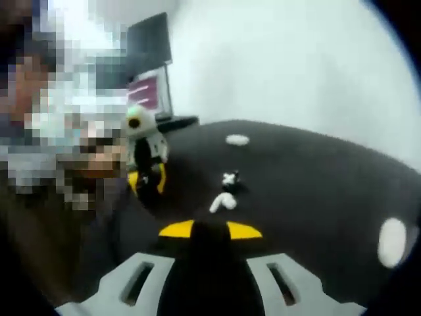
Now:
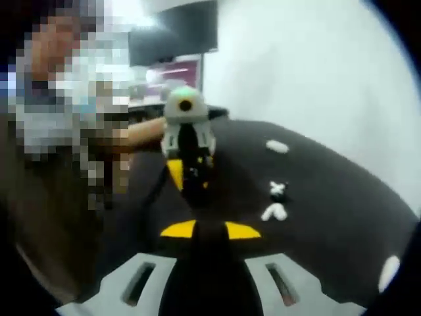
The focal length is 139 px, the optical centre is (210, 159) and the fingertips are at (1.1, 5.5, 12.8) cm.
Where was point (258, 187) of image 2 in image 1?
[212, 182]
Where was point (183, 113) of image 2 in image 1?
[134, 130]
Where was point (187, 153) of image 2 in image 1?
[141, 165]
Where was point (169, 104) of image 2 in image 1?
[123, 125]
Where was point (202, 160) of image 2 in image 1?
[156, 168]
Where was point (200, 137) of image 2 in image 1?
[153, 148]
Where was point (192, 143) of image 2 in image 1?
[146, 154]
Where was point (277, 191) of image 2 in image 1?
[228, 181]
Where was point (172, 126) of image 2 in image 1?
[130, 144]
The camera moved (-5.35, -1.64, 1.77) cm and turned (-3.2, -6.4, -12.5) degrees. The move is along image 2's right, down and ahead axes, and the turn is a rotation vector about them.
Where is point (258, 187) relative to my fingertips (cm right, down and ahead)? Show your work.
Match in image 1: (212, 182)
Lens distortion: too large to triangulate
Depth by eye ≈ 20.3 cm
Right of the camera ≈ 7.5 cm
Down from the camera ≈ 4.4 cm
From the fingertips = (right, down, depth) - fingertips = (7.5, 4.4, 20.3) - (1.1, 5.5, 12.8) = (6.4, -1.1, 7.5) cm
Between the fingers? no
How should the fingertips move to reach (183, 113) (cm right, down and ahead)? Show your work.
Match in image 1: (134, 130)
Lens distortion: too large to triangulate
Depth by eye ≈ 23.1 cm
Right of the camera ≈ -4.7 cm
Down from the camera ≈ -8.0 cm
From the fingertips = (right, down, depth) - fingertips = (-4.7, -8.0, 23.1) - (1.1, 5.5, 12.8) = (-5.8, -13.5, 10.3) cm
Between the fingers? no
